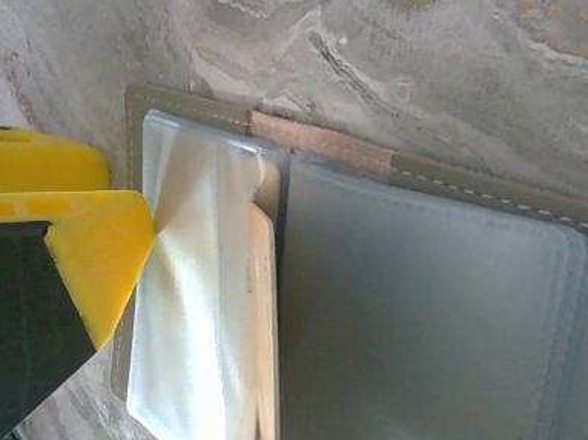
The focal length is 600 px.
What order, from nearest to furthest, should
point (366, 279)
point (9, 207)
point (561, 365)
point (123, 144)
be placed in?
point (561, 365) < point (366, 279) < point (9, 207) < point (123, 144)

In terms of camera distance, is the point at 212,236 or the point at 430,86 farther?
the point at 212,236

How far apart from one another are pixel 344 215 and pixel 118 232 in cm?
6.4

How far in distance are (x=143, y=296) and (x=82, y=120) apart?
7.4 centimetres

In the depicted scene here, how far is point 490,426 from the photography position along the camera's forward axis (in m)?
0.10

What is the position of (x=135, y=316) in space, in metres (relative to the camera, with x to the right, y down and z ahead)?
(-0.049, 0.030, 0.183)

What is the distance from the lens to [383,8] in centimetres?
10.9

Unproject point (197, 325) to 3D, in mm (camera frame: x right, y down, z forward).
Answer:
(-26, 28, 156)

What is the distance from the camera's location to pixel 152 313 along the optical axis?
173mm

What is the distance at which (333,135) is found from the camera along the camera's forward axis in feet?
0.40

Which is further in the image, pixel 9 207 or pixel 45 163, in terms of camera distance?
pixel 45 163

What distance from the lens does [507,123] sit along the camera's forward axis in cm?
9.5

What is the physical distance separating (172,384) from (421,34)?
0.384ft

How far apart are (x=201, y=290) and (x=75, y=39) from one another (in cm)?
10.8

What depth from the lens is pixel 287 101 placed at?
0.13 m

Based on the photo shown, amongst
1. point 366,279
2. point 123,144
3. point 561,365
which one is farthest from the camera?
point 123,144

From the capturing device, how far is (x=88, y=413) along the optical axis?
0.26 meters

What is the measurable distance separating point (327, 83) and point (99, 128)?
108 millimetres

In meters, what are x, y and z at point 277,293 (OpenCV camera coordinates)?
(-0.004, 0.017, 0.134)

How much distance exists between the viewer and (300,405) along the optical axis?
13.3 cm

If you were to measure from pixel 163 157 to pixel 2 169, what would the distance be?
6.1 centimetres

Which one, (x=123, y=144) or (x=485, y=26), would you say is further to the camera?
(x=123, y=144)

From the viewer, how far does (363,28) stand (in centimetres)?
11.3
